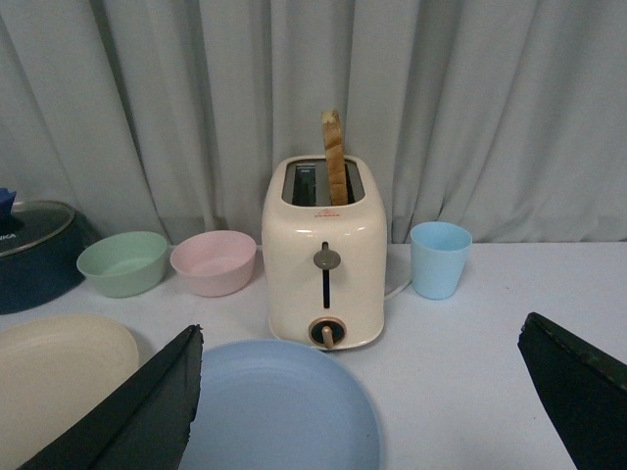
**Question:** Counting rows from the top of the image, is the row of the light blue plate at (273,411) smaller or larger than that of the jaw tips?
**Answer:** The row number is larger for the light blue plate at (273,411).

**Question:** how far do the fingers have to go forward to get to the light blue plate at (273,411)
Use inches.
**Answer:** Around 6.5in forward.

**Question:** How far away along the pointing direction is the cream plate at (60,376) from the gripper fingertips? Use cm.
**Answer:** Something like 20.8cm.

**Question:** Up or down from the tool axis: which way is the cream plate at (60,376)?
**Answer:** Move the gripper down.

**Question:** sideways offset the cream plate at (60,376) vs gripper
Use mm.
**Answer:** Looks like 281mm left.

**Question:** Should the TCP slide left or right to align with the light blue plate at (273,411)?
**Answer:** Confirmed: left.

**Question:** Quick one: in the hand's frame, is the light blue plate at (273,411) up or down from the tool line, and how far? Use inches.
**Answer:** Shift 10.3in down.

